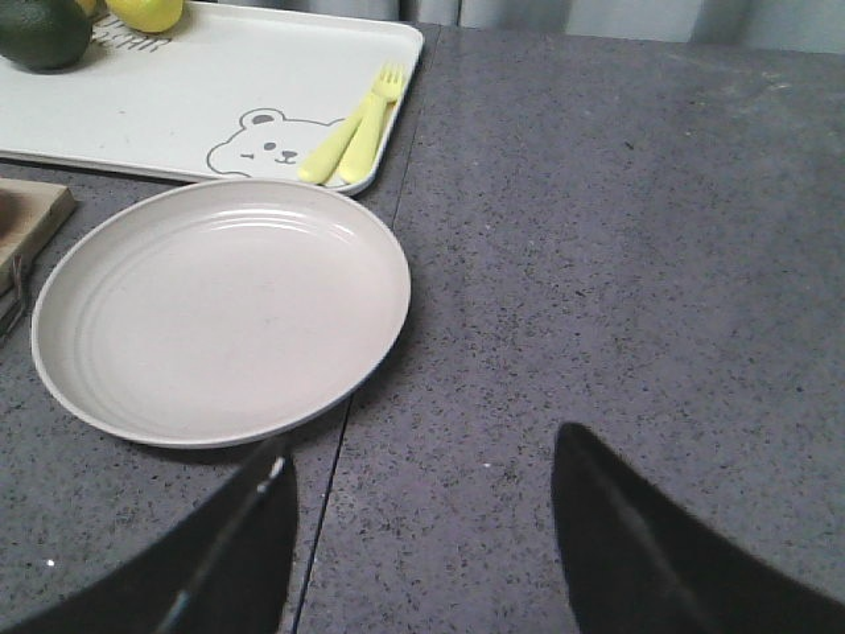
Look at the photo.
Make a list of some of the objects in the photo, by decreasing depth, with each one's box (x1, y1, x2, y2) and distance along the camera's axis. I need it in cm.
white tray: [0, 3, 424, 181]; 56.4 cm
green avocado: [0, 0, 92, 70]; 52.8 cm
yellow plastic utensil: [297, 98, 368, 184]; 47.8 cm
yellow plastic utensil: [338, 63, 405, 184]; 47.8 cm
white oval plate: [32, 180, 411, 448]; 37.8 cm

